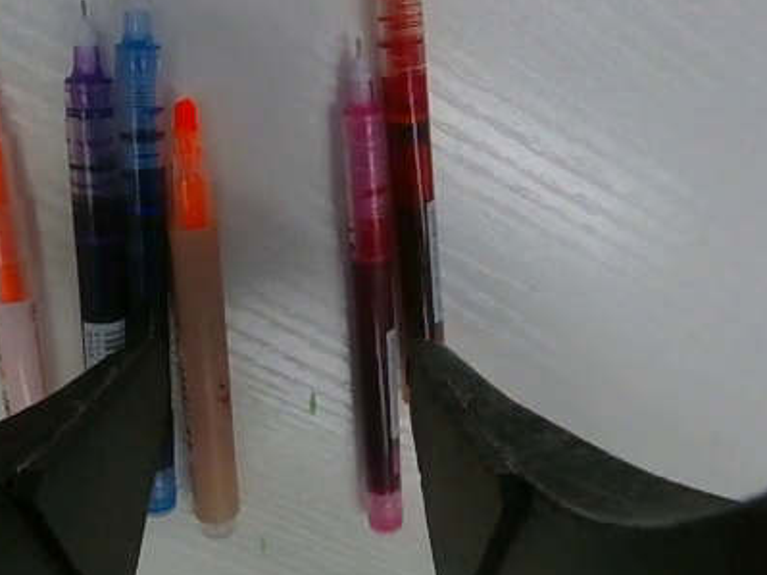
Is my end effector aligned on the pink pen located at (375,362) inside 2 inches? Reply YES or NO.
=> YES
